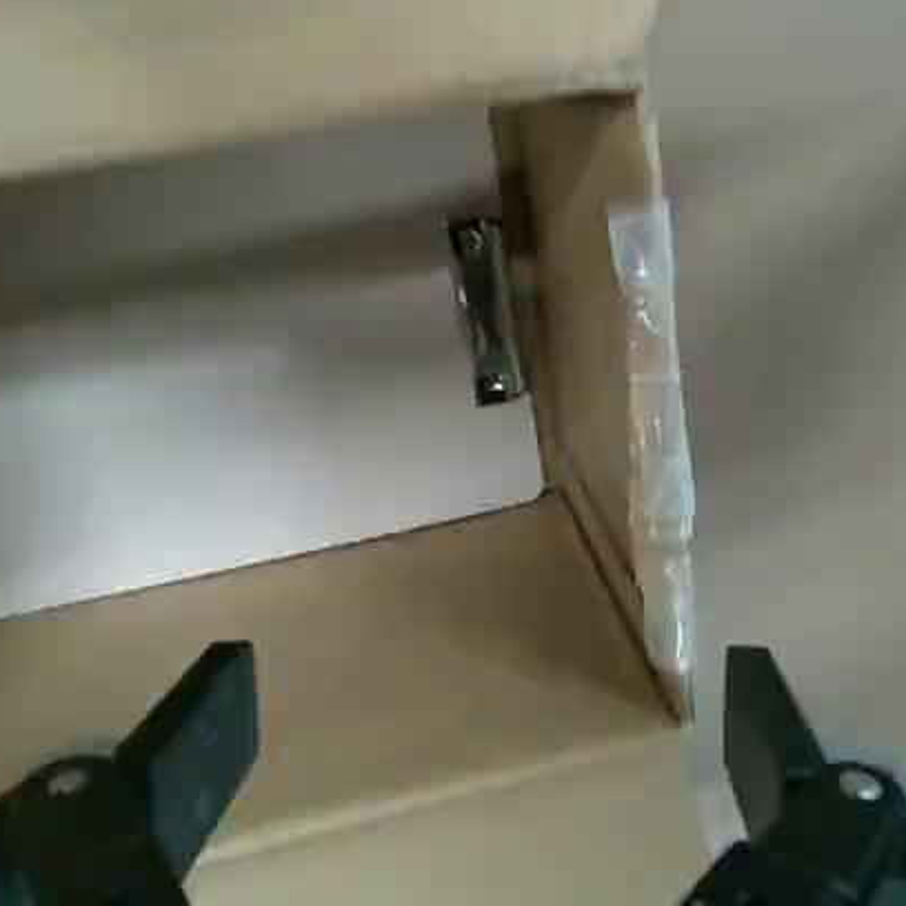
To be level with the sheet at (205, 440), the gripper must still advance 11.0 inches.
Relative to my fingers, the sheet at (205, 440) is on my left.
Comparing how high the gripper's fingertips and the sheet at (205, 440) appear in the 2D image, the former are lower.
